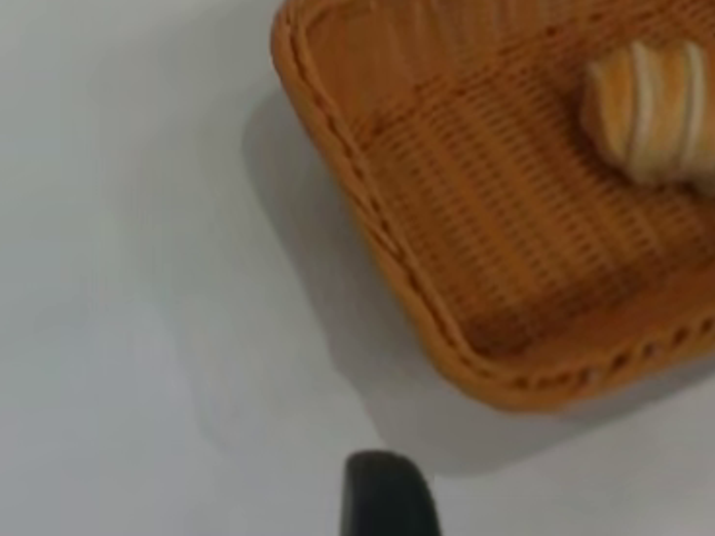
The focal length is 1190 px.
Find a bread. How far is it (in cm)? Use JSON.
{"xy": [702, 119], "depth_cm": 50.1}
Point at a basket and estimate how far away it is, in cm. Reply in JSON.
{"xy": [421, 154], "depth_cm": 54.4}
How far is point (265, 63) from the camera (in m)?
0.580
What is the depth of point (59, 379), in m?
0.515
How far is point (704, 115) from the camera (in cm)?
50.1
